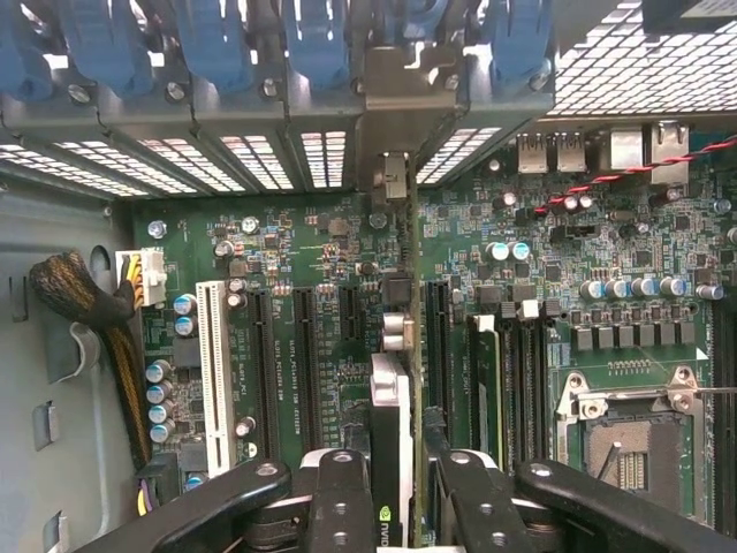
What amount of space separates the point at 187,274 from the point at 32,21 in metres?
0.129

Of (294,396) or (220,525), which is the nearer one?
(220,525)

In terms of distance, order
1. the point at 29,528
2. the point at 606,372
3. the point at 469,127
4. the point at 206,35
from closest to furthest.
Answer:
the point at 206,35, the point at 469,127, the point at 29,528, the point at 606,372

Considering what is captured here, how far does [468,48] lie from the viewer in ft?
0.334

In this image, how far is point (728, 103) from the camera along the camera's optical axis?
17.4 cm

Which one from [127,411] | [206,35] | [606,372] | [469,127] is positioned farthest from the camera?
[606,372]

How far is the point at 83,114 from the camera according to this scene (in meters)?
0.098

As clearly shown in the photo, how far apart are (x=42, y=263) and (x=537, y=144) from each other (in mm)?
195

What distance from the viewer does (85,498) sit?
0.169 meters

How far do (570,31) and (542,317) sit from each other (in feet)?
0.411

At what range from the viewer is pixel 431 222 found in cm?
21.3

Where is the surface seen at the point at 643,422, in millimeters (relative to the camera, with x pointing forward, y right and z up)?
(221, 136, -69)

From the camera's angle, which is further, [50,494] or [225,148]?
[50,494]

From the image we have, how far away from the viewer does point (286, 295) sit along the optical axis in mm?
210

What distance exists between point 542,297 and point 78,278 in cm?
19.1

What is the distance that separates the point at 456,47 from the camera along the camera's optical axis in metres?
0.100

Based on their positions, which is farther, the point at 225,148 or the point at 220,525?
the point at 225,148

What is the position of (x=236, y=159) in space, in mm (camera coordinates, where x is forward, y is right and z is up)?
(138, -40, 37)

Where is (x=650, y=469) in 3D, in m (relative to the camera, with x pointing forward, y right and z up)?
(0.223, 0.141, -0.093)

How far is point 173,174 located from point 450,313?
131 mm

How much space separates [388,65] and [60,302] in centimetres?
11.9

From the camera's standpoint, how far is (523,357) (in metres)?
0.216

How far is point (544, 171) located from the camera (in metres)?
0.201
